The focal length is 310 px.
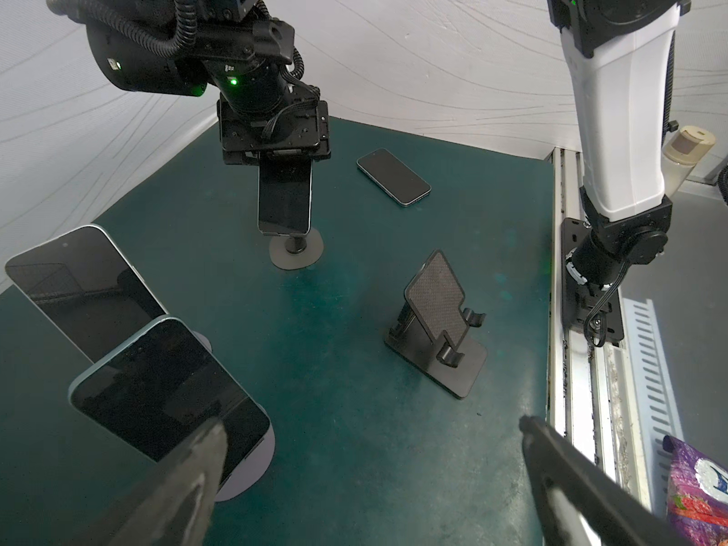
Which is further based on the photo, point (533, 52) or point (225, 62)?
point (533, 52)

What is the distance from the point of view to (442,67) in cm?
58.9

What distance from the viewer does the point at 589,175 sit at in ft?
0.982

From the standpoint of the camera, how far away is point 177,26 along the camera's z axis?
7.52 inches

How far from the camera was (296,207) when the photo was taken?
0.411 m

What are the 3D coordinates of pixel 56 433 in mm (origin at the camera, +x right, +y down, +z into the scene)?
(-323, 158, 338)

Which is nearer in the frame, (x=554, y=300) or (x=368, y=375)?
(x=368, y=375)

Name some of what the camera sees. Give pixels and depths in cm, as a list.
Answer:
- round-based phone stand (296, 250): 46.9 cm

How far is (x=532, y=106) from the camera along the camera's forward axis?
0.576 metres

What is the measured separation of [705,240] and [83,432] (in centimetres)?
87.4

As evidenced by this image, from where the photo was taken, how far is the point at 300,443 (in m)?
0.328

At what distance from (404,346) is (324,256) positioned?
0.579 feet

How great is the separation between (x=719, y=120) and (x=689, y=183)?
0.102m

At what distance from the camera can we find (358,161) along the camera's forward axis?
586 mm

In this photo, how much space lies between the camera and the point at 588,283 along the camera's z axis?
1.345 ft

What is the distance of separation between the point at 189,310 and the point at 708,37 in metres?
0.834

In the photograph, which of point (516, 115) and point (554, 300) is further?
point (516, 115)

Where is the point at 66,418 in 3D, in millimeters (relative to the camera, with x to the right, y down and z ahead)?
(-321, 147, 346)
